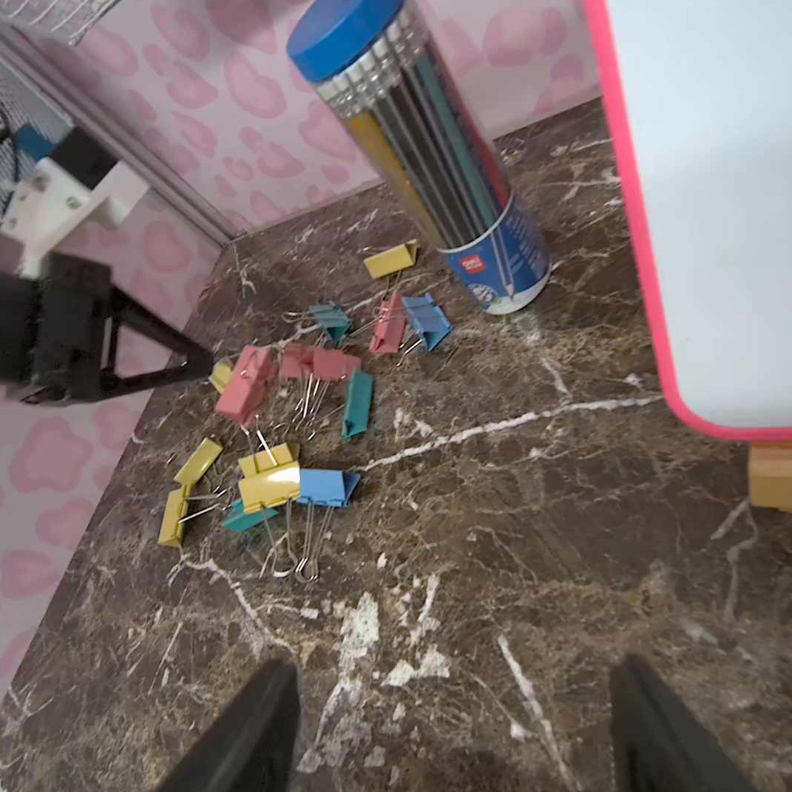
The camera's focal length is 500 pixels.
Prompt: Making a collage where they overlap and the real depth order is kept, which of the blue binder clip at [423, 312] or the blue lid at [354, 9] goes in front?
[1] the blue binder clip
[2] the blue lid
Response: 2

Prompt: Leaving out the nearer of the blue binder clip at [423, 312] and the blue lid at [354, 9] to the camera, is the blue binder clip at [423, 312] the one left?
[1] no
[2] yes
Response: 2

